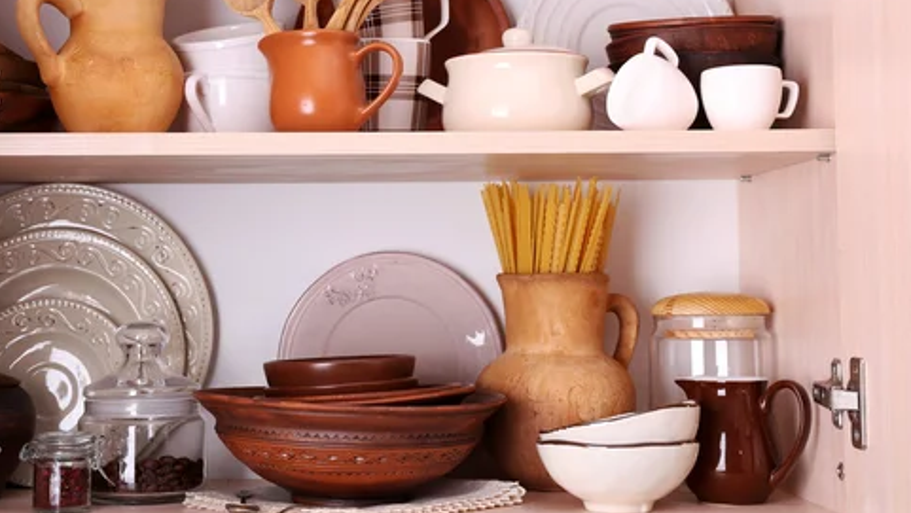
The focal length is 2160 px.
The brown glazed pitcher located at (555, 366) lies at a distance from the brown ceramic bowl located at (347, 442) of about 0.23 meters.
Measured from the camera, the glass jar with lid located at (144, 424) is 2.01 meters away.
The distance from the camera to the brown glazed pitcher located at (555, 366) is 2.01 meters.
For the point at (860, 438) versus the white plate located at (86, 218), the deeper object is the white plate located at (86, 218).
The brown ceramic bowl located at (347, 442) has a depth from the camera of 1.89 meters.
